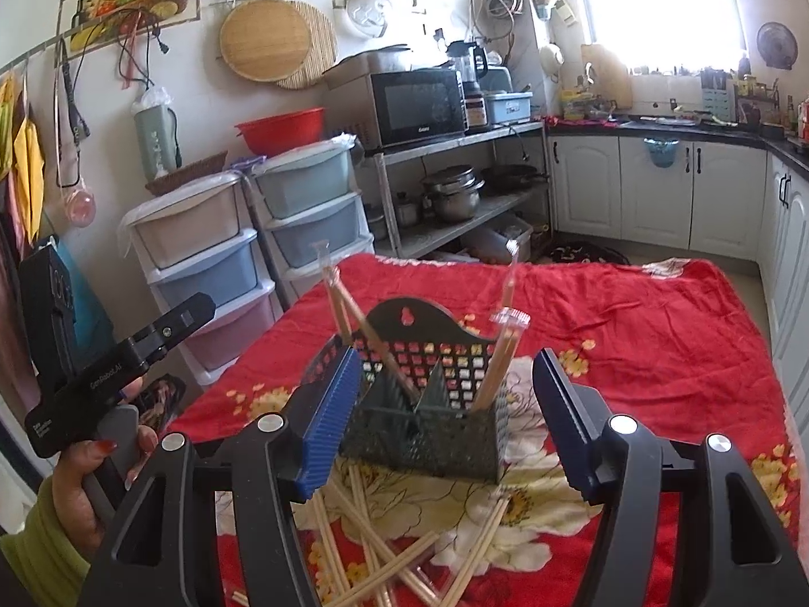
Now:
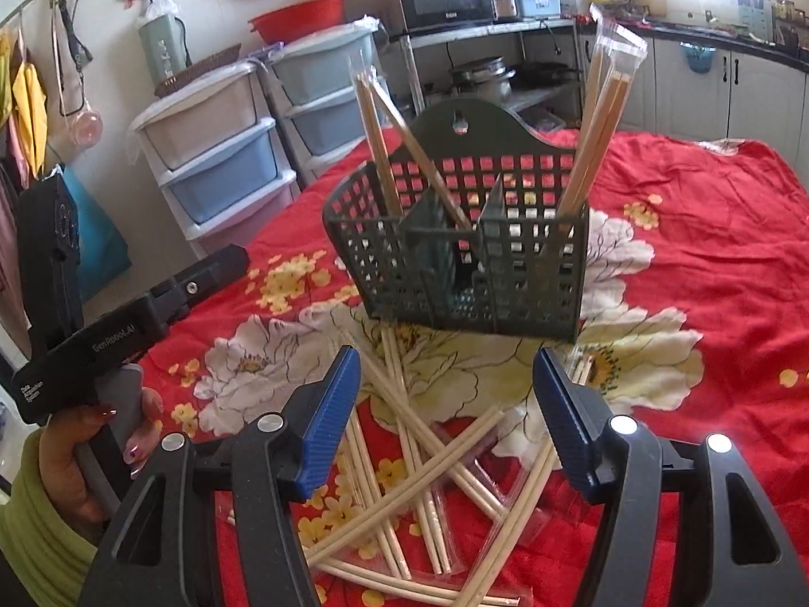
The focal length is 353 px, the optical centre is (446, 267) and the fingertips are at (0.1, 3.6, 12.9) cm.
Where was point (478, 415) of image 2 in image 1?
[420, 536]
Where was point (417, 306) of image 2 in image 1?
[376, 450]
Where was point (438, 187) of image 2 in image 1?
[391, 366]
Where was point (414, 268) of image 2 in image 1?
[372, 429]
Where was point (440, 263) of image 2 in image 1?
[393, 421]
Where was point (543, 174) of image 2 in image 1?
[474, 358]
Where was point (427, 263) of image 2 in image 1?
[381, 427]
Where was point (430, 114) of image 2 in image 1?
[384, 305]
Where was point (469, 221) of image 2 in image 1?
[416, 389]
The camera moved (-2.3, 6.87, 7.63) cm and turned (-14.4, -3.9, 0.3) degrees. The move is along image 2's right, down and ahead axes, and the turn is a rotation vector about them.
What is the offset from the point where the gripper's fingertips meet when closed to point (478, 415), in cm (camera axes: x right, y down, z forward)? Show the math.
Same point in image 1: (420, 536)
Lens distortion: too large to triangulate
Depth ≈ 20.9 cm
Right of the camera ≈ 2.0 cm
Down from the camera ≈ 9.4 cm
From the fingertips = (right, down, depth) − fingertips = (2.0, 9.4, 20.9) − (0.1, 3.6, 12.9) = (1.9, 5.8, 8.0) cm
Is that point where the fingertips would close? no
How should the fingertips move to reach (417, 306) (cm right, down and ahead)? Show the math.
Same point in image 1: (376, 450)
Lens distortion: too large to triangulate
Depth ≈ 26.8 cm
Right of the camera = (x − centre x) × depth ÷ focal length = (417 − 446) × 26.8 ÷ 353 = -2.2 cm
Down from the camera = (y − centre y) × depth ÷ focal length = (306 − 267) × 26.8 ÷ 353 = 3.0 cm
From the fingertips = (right, down, depth) − fingertips = (-2.2, 3.0, 26.8) − (0.1, 3.6, 12.9) = (-2.3, -0.6, 13.9) cm
Is that point where the fingertips would close? no
